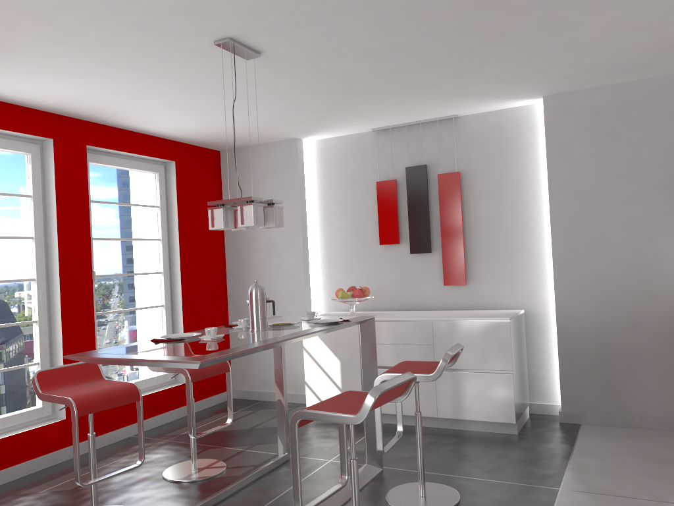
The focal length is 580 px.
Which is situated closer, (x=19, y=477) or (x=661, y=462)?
(x=661, y=462)

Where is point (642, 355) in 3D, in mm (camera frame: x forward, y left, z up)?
(4361, -2279, -765)

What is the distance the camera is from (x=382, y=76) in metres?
3.96

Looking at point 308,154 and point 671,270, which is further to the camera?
point 308,154

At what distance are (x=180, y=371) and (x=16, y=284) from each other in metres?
1.49

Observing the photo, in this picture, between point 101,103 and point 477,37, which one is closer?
point 477,37

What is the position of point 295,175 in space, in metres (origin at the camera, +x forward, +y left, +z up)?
(5.74, 0.40, 0.76)

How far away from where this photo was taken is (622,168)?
4411mm

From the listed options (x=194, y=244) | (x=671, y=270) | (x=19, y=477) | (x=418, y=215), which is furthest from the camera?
(x=194, y=244)

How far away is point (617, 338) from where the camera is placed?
4.44m

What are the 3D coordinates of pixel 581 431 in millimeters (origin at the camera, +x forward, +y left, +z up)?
(4374, -1832, -1334)

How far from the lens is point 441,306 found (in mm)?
5289

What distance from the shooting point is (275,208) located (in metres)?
3.28

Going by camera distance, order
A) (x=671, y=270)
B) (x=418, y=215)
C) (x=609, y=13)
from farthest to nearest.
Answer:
(x=418, y=215) → (x=671, y=270) → (x=609, y=13)

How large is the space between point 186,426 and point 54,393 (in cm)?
212

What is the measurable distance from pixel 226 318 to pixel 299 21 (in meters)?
3.75

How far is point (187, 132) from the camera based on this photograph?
5.27 m

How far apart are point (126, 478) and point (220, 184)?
317 cm

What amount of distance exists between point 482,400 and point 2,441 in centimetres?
340

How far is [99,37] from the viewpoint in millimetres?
3061

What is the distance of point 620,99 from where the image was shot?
4.41 metres

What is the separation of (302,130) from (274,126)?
322 mm

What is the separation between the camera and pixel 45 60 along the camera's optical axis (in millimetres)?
3346
